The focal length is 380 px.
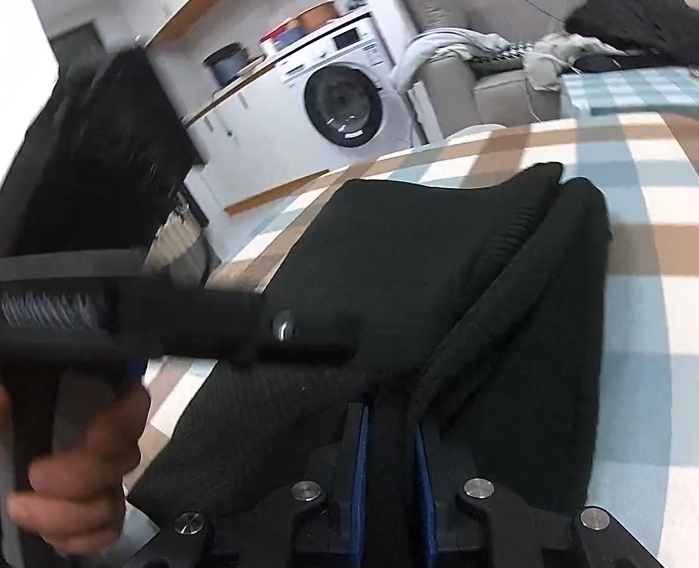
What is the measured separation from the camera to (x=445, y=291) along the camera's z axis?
0.646ft

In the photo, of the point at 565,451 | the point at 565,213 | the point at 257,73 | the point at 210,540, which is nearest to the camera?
the point at 210,540

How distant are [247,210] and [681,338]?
3.117m

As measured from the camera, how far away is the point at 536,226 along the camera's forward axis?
0.688ft

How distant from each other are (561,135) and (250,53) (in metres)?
2.808

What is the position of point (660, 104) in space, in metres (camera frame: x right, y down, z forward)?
(0.755, -0.486, 0.632)

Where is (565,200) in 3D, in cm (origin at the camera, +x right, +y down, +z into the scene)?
(14.1, -5.9, 22.0)

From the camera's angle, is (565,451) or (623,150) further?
(623,150)

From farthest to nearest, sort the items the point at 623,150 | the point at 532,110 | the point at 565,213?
the point at 532,110
the point at 623,150
the point at 565,213

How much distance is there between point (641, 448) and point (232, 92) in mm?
2833

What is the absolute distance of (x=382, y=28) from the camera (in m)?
1.653

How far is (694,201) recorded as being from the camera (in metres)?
0.213

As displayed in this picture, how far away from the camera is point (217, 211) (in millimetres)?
3127

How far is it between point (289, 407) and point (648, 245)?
26.0cm

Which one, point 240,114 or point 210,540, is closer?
point 210,540

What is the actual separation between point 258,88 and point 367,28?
0.871 m

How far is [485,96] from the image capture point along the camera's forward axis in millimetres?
1447

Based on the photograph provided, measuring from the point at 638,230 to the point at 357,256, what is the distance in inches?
8.50

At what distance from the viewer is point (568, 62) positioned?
44.44 inches

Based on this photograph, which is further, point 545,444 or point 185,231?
point 185,231

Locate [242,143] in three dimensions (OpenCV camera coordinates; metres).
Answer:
(-0.794, -1.039, 2.583)

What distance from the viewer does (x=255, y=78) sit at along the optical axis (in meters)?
2.201

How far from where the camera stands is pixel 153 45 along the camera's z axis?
8.404 feet
